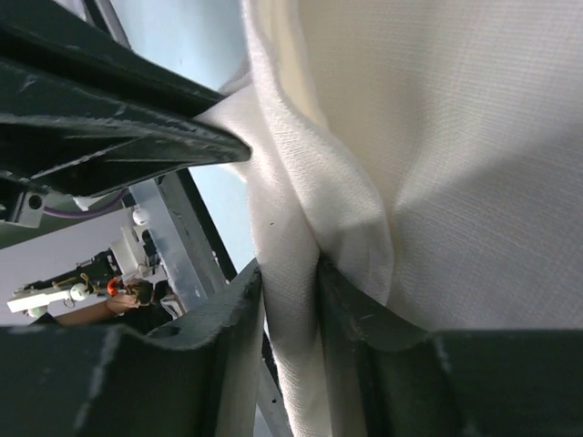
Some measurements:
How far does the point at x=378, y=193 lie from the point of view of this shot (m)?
From where the picture was taken, the point at x=378, y=193 is about 0.117 meters away.
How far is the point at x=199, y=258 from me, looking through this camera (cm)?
From the viewpoint of this photo, the point at x=199, y=258 is 39.0 centimeters away.
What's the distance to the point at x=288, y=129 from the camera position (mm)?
The estimated depth of the point at x=288, y=129 from the camera is 119 millimeters.
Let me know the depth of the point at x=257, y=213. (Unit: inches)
The point at x=257, y=213 lies at roughly 5.2 inches from the camera.
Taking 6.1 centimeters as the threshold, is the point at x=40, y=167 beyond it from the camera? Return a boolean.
True
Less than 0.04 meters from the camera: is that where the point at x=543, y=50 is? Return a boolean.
False
